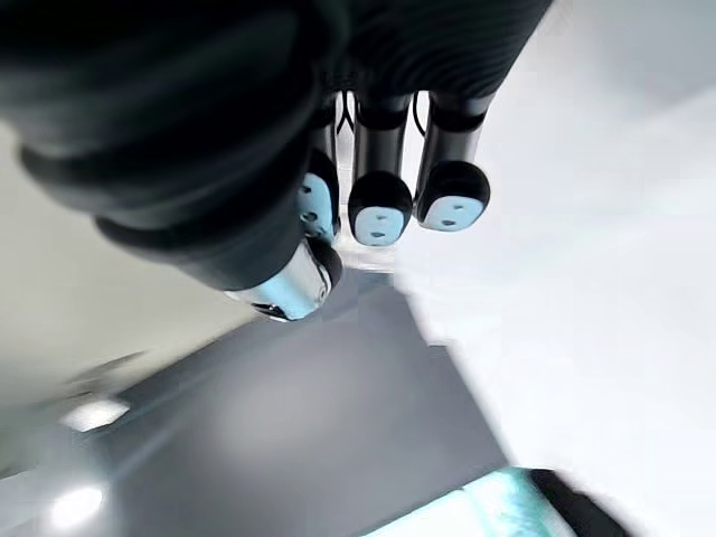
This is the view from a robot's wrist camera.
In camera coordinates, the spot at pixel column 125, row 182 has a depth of 0.053 metres.
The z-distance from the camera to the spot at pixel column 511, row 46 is 0.070 metres.
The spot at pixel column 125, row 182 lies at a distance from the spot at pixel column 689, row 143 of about 0.381 metres.
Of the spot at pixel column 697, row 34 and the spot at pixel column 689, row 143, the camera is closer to the spot at pixel column 697, row 34.
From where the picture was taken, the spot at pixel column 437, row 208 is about 0.115 metres away.
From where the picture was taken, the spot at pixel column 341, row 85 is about 0.074 metres away.
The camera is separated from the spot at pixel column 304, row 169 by 0.072 metres.
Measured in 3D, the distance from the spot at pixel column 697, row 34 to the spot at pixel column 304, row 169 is 0.312 metres.
